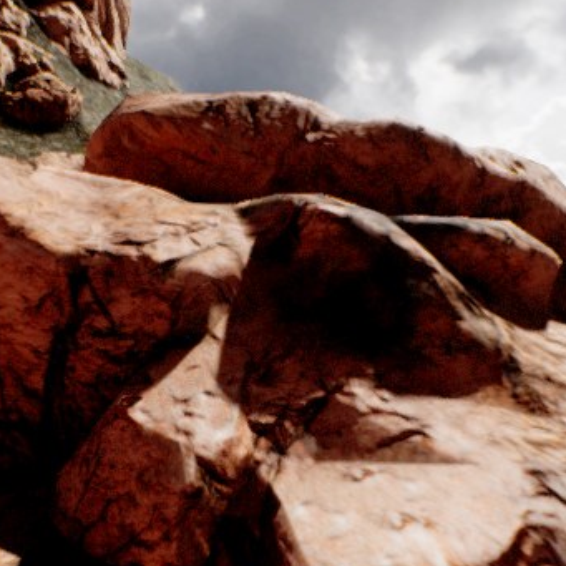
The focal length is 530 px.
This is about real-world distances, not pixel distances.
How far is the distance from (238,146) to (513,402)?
51.6 feet

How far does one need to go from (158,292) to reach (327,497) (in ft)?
25.7

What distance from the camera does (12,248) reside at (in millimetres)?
15599

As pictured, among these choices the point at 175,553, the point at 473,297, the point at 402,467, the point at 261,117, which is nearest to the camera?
the point at 175,553

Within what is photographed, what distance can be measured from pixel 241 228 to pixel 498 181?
11562mm

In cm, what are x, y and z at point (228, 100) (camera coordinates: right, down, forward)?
(-273, -840, 2614)

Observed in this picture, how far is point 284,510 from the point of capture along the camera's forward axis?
480 inches

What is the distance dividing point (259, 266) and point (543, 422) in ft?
33.1

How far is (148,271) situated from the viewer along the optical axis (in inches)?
650

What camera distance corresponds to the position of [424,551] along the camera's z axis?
10.4 m

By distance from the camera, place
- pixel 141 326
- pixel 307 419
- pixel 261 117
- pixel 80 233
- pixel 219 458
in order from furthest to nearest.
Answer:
pixel 261 117, pixel 80 233, pixel 141 326, pixel 307 419, pixel 219 458

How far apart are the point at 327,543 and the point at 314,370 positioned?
591 centimetres

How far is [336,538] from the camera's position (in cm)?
1095

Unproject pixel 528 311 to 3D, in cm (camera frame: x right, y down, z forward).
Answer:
(922, 124, 2146)

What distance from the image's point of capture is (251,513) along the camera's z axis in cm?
1258

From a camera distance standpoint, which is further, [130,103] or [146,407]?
[130,103]

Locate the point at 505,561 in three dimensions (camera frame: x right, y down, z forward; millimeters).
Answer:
(4404, 5605, 10534)

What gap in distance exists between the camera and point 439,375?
652 inches

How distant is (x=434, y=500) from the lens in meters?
12.1

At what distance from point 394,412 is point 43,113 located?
2190 inches

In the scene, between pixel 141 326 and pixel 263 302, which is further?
pixel 263 302

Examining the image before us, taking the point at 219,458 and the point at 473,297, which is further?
the point at 473,297

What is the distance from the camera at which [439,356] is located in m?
17.1
